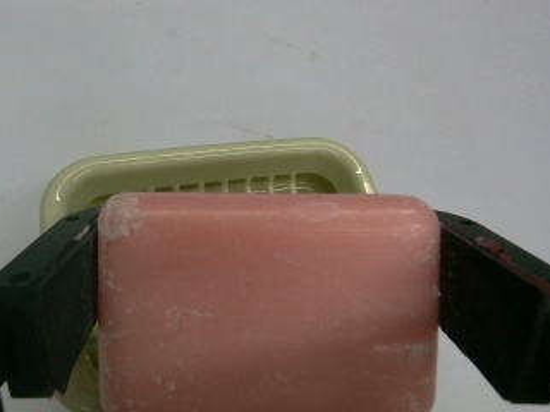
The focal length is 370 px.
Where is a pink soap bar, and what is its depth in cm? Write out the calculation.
Position in the image: (268, 290)
Edge pixels: (100, 302), (437, 302)
Apparent span = 437 - 100 = 337 px
Actual span ≈ 7.0 cm
Distance from the camera = focal length × actual span / apparent span = 370 × 7.0 / 337 = 7.7 cm
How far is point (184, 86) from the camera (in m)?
0.20
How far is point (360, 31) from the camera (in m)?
0.24
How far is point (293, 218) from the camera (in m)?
0.07
